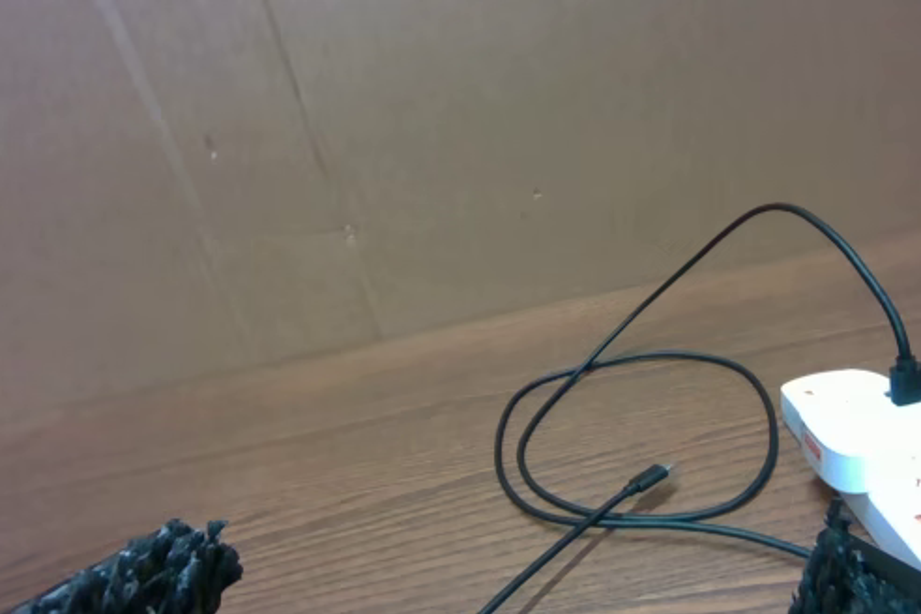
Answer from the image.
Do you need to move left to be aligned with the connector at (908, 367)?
No

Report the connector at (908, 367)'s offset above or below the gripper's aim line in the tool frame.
Down: 60mm

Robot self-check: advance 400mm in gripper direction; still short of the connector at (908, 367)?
No

